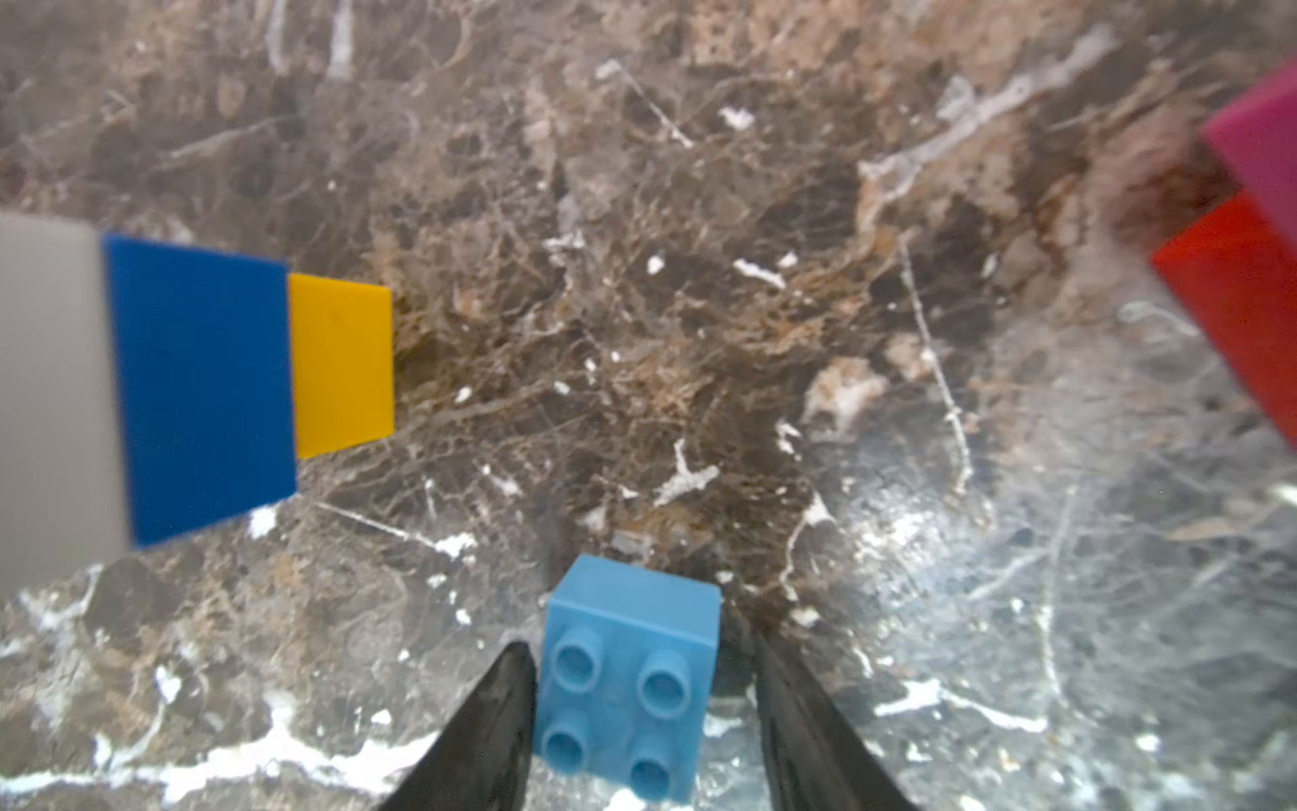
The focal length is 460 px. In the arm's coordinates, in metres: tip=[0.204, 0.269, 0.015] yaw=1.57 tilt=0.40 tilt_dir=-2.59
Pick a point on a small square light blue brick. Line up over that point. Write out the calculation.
Small square light blue brick: pixel (632, 674)
Spot straight below the gripper: (649, 662)
Gap right in the picture: about 0.000 m
Gap up in the picture: about 0.006 m, after correcting for the viewing angle (in raw pixels, the point is below the landing spot)
Picture right, in the arm's axes = (cos(yaw), sin(yaw)) = (cos(1.57), sin(1.57)) = (0.001, 1.000)
Picture up, in the arm's axes = (-sin(yaw), cos(yaw)) = (-1.000, 0.001)
Move = gap right * picture right + gap up * picture up = 0.000 * (0.001, 1.000) + 0.006 * (-1.000, 0.001) = (-0.006, 0.000) m
Goal = tip + move = (0.204, 0.269) + (-0.006, 0.000) = (0.198, 0.269) m
Distance to move = sqrt((-0.006)^2 + 0.000^2) = 0.006 m
Lined up to begin with (within 0.02 m)? 0.006 < 0.02, so yes
